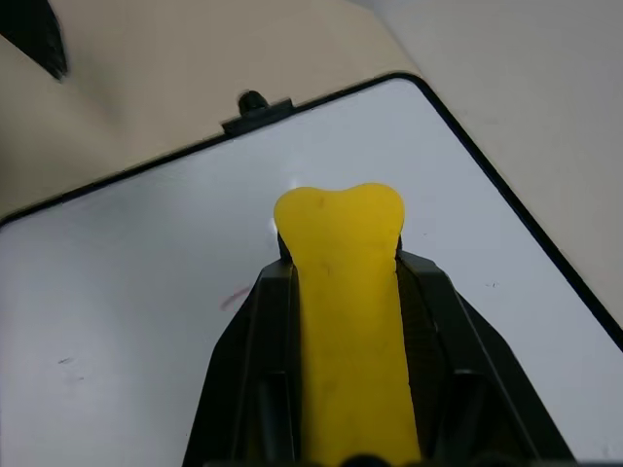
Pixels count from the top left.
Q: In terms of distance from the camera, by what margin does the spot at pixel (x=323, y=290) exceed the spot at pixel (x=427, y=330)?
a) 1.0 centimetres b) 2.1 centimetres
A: b)
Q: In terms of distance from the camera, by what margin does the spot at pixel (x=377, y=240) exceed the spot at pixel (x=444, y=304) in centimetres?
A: 2.6 centimetres.
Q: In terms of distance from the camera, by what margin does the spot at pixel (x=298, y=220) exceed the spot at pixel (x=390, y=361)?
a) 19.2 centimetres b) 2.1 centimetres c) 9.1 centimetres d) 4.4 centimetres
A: b)
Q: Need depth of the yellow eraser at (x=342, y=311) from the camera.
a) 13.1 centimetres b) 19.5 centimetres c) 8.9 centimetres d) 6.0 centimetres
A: c)
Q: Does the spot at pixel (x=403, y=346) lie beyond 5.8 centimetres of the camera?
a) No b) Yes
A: b)
